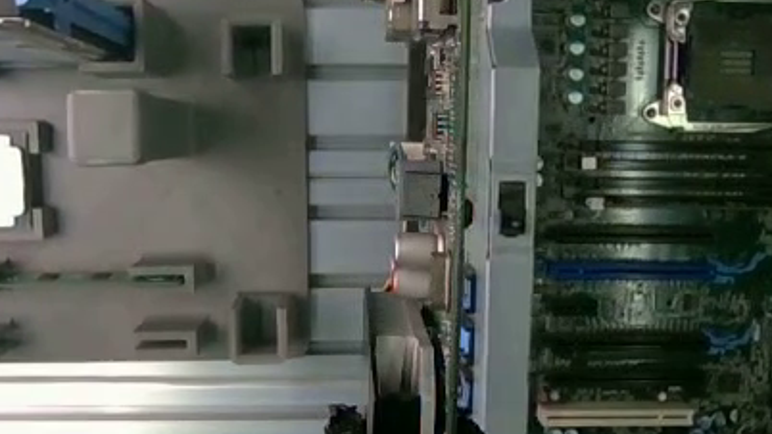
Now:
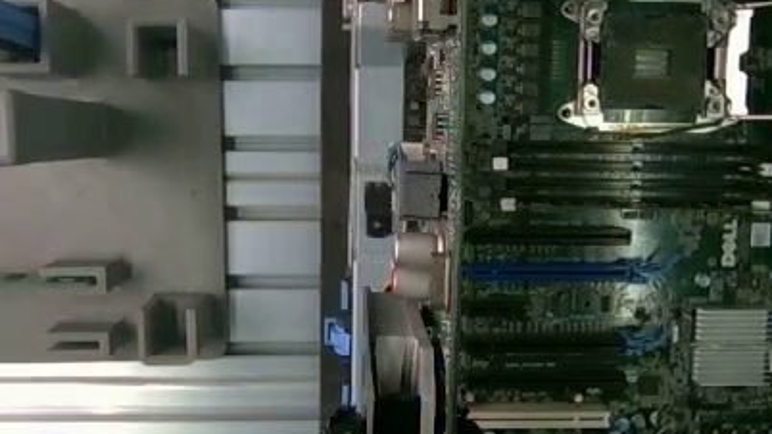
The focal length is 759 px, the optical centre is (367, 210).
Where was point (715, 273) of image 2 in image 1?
out of view
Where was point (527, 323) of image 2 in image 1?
[610, 322]
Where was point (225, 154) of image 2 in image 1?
[309, 153]
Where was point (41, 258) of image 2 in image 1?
[127, 257]
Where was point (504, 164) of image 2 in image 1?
[591, 163]
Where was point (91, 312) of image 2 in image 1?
[174, 310]
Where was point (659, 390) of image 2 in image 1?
[739, 388]
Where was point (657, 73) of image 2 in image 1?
[742, 73]
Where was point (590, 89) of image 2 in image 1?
[675, 89]
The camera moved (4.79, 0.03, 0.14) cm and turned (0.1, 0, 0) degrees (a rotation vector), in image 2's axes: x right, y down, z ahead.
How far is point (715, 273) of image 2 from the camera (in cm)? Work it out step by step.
Same point in image 1: out of view, so can't triangulate
Depth by eye ≈ 42.7 cm
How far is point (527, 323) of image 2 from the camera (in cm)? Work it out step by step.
Same point in image 1: (610, 322)
Lens distortion: small
Without the rotation = (610, 322) rotated by (-0.1, 0, 0) degrees = (610, 323)
Shift in x = 610 - 527 = 83 px
Pixels from centre = 610 - 367 = 243 px
Depth = (focal length × move right - pixels from centre × move ahead) / shift = (759 × 4.79 - 243 × 0.14) / 83 = (3635.61 - 34.02) / 83 = 3601.59 / 83 = 43.4 cm
